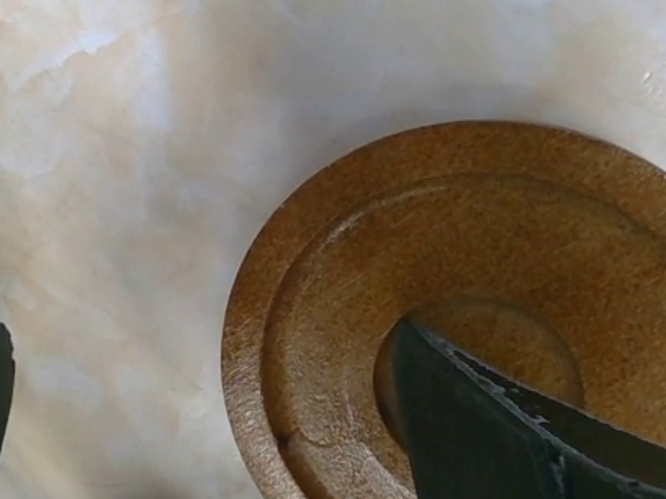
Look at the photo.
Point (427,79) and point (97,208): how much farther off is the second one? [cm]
3.0
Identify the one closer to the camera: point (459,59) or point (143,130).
point (459,59)
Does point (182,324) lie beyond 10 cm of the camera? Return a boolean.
true
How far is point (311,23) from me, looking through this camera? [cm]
15.2
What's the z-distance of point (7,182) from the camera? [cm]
18.4
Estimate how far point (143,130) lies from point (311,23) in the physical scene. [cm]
4.9
